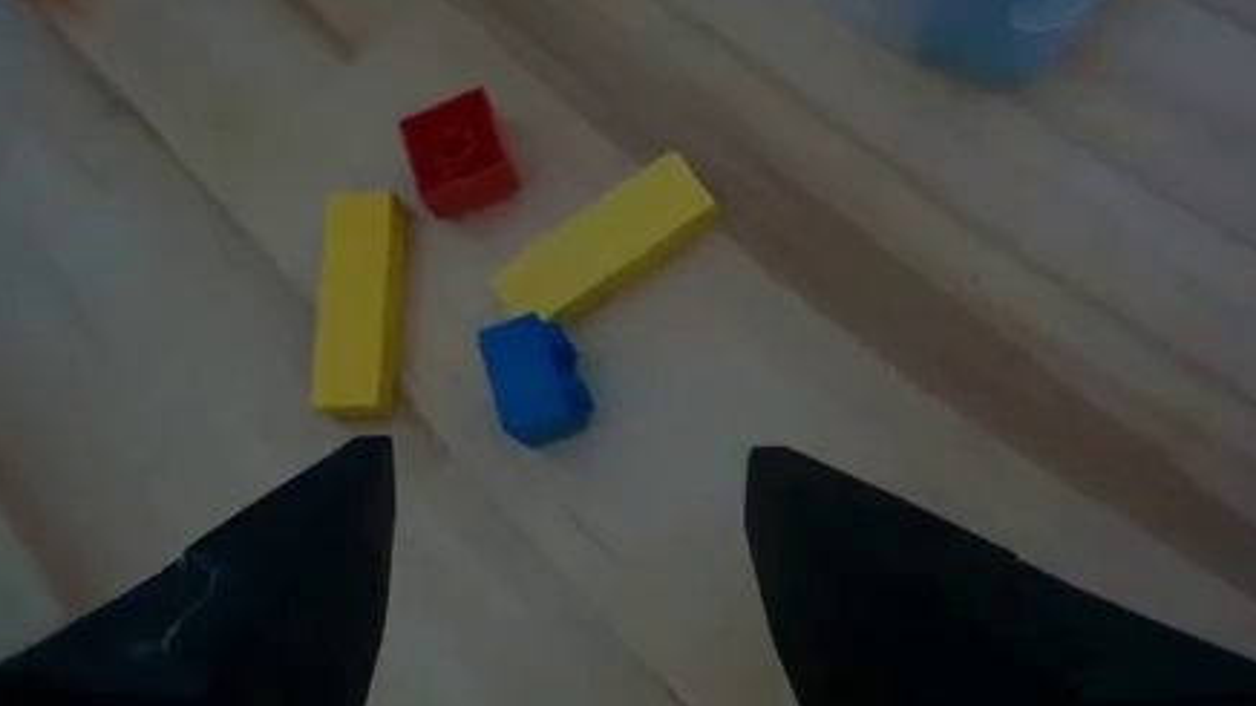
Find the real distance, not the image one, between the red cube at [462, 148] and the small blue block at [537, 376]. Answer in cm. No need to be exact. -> 9 centimeters
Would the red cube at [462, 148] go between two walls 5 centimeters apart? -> Yes
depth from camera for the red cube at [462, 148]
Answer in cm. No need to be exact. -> 31 centimeters
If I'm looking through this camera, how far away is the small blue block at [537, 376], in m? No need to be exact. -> 0.27 meters
